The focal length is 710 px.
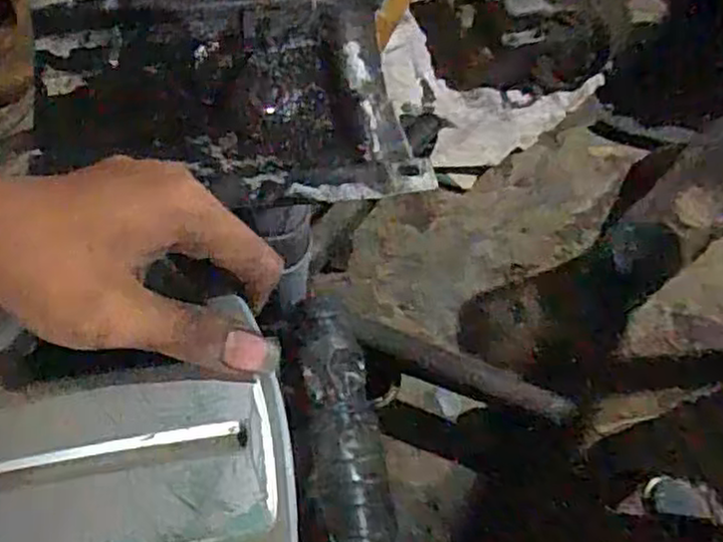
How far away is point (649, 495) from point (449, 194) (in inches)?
15.14

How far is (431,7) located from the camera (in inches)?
40.58

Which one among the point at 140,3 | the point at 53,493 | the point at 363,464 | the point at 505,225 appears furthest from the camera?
the point at 505,225

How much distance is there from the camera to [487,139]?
0.95m

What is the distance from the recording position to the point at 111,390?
0.824ft

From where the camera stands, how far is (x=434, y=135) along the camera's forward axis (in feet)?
2.93

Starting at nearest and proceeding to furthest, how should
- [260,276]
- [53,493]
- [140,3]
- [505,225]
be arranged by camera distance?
[53,493] → [260,276] → [140,3] → [505,225]

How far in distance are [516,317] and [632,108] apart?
0.35 m

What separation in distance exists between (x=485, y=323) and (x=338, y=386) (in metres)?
0.26

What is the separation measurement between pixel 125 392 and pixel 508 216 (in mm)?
742

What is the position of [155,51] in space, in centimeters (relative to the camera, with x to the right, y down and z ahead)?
(-13.5, -14.4, 43.5)

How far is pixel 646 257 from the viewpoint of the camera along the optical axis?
93.9cm

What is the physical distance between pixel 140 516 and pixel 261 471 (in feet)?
0.14

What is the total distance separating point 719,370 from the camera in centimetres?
89.5

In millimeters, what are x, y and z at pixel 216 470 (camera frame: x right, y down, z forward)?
(-50, 66, 237)

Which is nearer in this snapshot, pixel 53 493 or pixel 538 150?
pixel 53 493

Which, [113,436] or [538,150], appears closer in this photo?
[113,436]

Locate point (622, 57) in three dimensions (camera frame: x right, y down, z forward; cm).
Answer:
(33.4, -28.9, 101.2)

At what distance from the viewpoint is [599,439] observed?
82.9 centimetres

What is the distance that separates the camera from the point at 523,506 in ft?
2.54

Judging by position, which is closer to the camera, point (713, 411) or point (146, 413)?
point (146, 413)

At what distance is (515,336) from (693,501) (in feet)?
0.73

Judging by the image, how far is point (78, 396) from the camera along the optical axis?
0.823 feet
